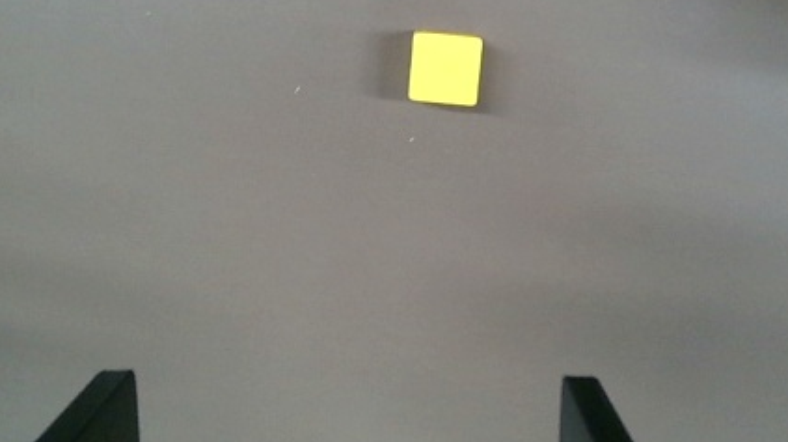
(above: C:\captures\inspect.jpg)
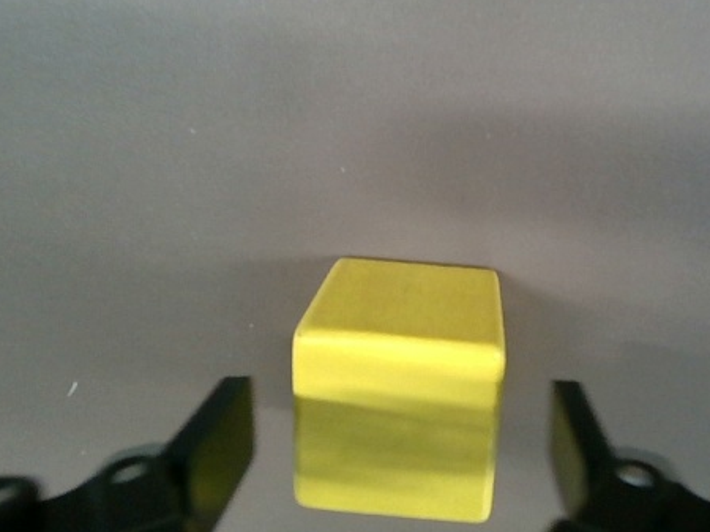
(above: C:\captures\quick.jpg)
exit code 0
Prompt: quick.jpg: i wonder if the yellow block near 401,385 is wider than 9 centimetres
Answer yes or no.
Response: no

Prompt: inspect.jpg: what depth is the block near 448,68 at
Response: 52.0 centimetres from the camera.

